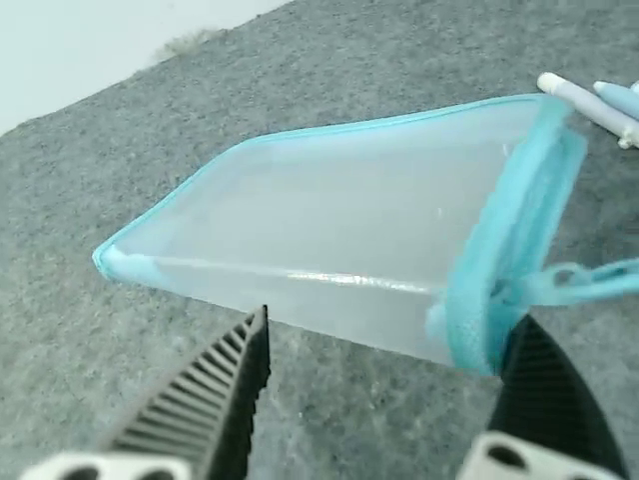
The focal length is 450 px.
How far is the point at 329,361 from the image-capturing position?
19.5 centimetres

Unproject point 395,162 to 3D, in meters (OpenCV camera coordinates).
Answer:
(0.037, -0.039, 0.213)

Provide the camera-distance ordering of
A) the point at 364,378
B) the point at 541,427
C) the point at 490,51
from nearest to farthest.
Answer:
the point at 541,427 → the point at 364,378 → the point at 490,51

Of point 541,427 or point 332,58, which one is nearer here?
point 541,427

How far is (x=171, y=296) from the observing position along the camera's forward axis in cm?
23.4

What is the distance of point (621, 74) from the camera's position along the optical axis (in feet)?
0.75

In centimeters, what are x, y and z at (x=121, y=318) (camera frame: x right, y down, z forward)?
(-10.2, 3.8, 23.5)

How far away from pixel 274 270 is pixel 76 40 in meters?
0.28

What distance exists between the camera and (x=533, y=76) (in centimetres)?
24.2

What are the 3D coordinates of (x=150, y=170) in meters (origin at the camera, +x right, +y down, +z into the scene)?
(-0.108, -0.048, 0.292)

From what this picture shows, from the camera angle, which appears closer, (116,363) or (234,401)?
(234,401)

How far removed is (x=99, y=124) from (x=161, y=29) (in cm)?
9.4

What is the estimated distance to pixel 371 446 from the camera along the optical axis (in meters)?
0.18

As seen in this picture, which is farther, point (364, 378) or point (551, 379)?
point (364, 378)

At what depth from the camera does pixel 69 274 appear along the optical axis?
0.26 m

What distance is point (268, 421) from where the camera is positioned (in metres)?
0.19

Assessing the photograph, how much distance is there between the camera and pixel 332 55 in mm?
302

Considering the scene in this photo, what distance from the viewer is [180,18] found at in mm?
361

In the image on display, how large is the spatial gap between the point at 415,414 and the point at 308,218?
0.312ft

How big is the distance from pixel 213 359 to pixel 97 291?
0.591ft

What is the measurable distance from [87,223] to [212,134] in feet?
0.31

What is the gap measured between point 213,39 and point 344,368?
28.7 centimetres

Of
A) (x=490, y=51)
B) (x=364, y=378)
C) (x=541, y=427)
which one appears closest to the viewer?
(x=541, y=427)
